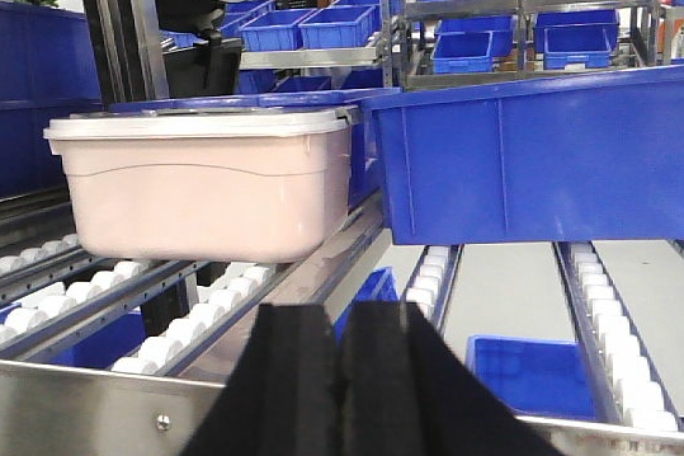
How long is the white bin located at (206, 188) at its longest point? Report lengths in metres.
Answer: Approximately 0.296 m
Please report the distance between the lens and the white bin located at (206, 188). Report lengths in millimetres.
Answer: Approximately 632 mm
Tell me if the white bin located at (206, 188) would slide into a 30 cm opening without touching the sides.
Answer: Yes
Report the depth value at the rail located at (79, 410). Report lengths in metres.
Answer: Approximately 0.382 m
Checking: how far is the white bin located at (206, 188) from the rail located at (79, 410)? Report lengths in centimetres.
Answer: Approximately 28.2 cm
